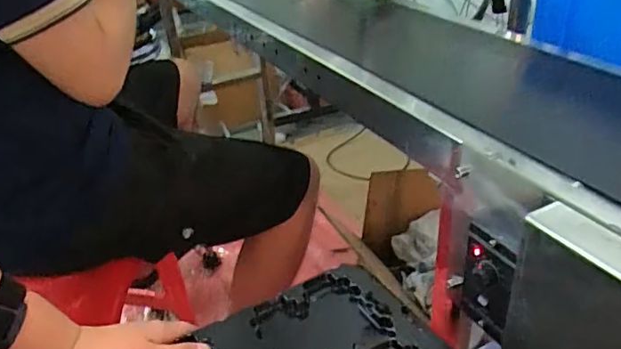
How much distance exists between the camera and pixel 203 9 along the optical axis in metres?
1.05

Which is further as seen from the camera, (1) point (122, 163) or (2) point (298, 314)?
(1) point (122, 163)

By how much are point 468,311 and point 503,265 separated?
0.08m

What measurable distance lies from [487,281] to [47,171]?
0.57m

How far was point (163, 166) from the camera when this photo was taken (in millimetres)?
814

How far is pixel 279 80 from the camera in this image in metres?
2.31

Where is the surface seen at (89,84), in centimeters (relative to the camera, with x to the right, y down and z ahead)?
(-26.0, -10.6, 63.6)

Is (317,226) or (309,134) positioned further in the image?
(309,134)

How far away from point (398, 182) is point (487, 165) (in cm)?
64.8

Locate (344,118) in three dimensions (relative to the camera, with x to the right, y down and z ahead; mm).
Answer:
(136, -222, 2161)

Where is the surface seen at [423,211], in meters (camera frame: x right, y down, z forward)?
(0.231, 0.075, 1.119)

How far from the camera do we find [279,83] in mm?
2306

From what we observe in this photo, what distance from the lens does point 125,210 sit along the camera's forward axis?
81.6 centimetres

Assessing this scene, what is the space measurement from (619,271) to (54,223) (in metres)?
0.70

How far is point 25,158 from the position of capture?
69.3 centimetres

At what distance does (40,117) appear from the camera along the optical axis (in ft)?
2.19

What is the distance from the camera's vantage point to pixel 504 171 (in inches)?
16.95

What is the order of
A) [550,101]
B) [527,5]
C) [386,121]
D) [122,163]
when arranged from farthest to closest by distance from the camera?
[527,5] > [122,163] > [550,101] > [386,121]

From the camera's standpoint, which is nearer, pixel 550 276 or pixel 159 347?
pixel 550 276

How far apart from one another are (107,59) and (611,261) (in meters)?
0.54

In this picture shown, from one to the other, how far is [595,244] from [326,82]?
39.2 cm

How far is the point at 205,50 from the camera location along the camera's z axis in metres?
1.93

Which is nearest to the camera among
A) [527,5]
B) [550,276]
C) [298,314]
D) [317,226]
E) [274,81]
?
[550,276]
